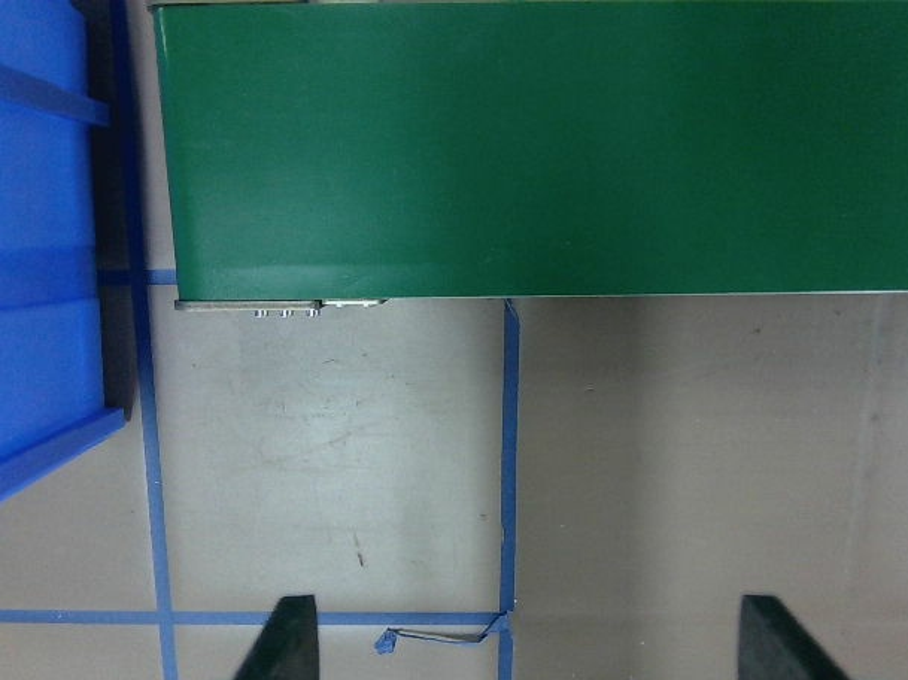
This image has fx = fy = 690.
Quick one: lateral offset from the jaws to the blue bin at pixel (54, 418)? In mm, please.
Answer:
Left by 253 mm.
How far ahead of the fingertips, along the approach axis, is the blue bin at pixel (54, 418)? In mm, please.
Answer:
228 mm.
